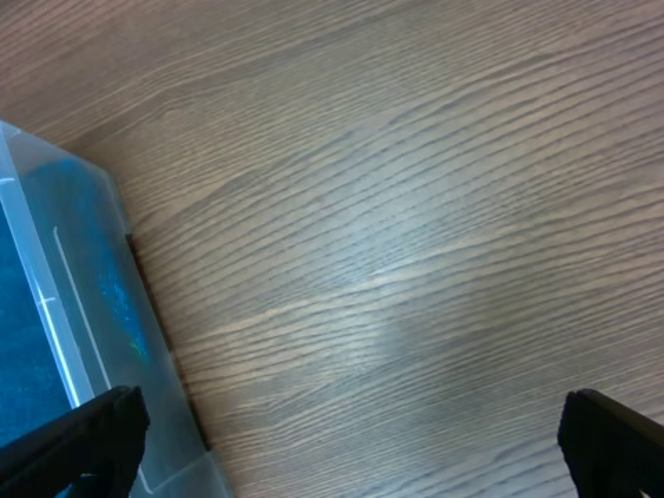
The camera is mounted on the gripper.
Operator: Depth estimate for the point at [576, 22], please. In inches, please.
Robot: It's roughly 13.8 in from the lens.
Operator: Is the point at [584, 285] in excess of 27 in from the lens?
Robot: No
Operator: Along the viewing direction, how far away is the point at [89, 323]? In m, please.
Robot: I'd estimate 0.302 m.
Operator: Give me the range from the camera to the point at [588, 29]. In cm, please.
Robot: The camera is 34.7 cm from the point at [588, 29].
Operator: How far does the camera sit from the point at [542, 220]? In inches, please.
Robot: About 13.7 in from the camera.
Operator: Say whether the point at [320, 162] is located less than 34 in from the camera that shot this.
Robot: Yes
